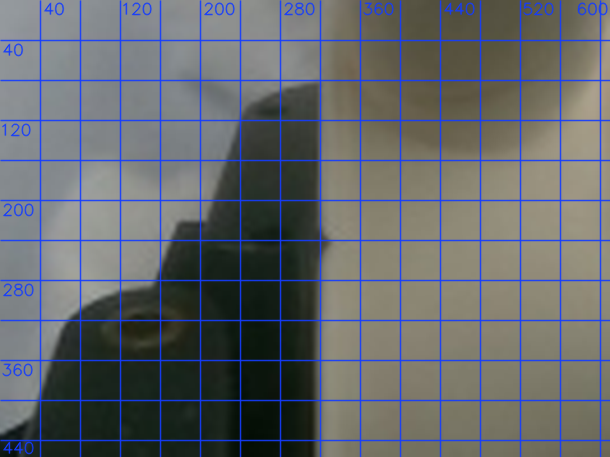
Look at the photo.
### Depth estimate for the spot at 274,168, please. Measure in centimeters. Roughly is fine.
9

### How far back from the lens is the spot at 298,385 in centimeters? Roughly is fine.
8

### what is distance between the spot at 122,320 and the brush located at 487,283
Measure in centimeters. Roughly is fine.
3

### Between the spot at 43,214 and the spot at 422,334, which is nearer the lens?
spot at 422,334

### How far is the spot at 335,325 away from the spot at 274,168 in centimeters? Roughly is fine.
2

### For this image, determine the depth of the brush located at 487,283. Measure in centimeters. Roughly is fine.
8

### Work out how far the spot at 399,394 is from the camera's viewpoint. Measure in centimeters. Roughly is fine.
8

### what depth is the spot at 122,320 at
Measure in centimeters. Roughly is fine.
8

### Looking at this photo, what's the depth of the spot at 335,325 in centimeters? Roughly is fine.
8

